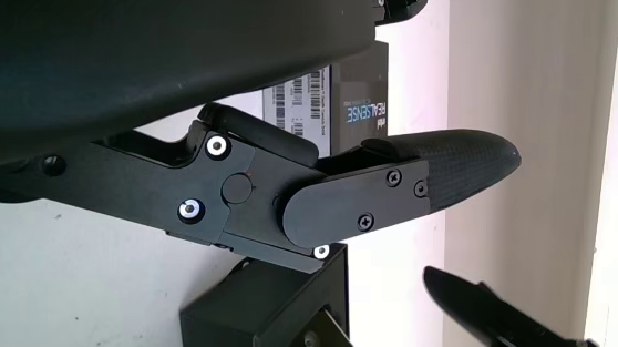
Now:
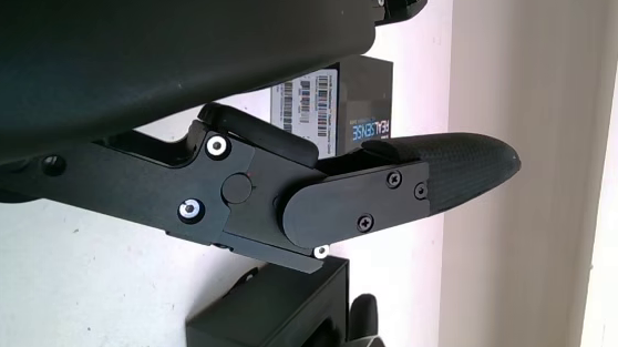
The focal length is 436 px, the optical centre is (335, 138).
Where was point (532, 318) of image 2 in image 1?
[535, 304]
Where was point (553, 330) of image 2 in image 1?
[557, 316]
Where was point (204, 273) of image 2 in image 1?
[197, 260]
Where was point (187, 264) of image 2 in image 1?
[180, 251]
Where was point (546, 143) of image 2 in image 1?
[547, 127]
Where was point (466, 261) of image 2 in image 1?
[468, 248]
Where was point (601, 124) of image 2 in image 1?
[603, 107]
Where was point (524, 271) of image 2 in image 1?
[527, 257]
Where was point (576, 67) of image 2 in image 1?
[576, 49]
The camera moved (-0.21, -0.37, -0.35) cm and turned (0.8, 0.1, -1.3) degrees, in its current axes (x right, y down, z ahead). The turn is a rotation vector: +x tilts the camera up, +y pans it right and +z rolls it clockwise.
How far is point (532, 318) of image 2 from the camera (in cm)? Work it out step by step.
Match in image 1: (535, 304)
Lens distortion: small
With the camera's turn undone = (535, 304) rotated by (-0.8, -0.1, 1.3) degrees = (531, 315)
Disparity in y = 315 - 318 = -3 px, too small to triangulate
Depth ≈ 35.2 cm
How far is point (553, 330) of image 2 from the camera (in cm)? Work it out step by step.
Match in image 1: (557, 316)
Lens distortion: small
With the camera's turn undone = (557, 316) rotated by (-0.8, -0.1, 1.3) degrees = (553, 328)
Disparity in y = 328 - 330 = -2 px, too small to triangulate
Depth ≈ 34.5 cm
